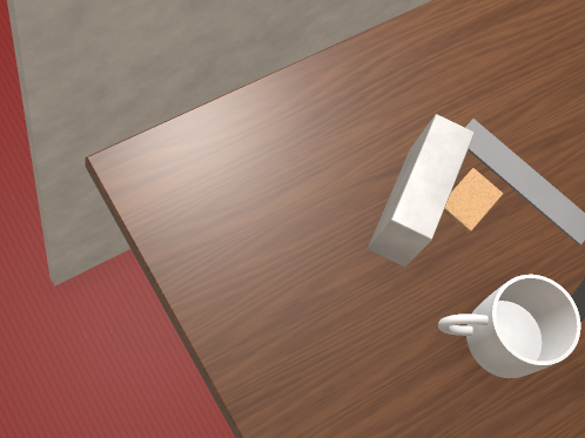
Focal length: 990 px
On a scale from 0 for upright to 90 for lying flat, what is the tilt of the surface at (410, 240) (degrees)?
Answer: 0
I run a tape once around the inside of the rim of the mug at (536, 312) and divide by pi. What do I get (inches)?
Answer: 3.3
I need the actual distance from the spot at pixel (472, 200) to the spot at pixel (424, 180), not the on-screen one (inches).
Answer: 4.6
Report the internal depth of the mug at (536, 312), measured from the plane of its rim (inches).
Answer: 3.1
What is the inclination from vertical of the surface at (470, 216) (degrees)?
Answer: 90
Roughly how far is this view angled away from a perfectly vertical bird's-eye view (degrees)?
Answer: 22
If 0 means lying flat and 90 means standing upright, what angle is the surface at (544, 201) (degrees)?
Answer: 0
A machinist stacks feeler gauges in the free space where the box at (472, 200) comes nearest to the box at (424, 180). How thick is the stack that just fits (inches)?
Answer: 0.3
